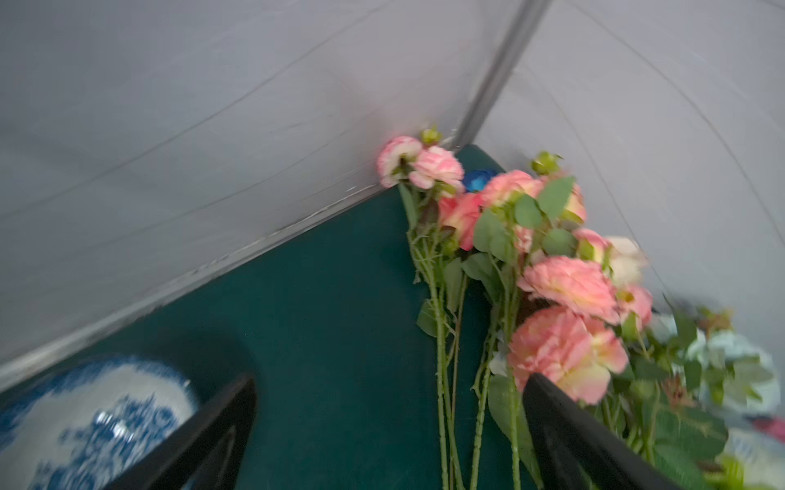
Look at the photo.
fingertips to the blue-and-white patterned vessel @ (84, 424)	22.2 cm.
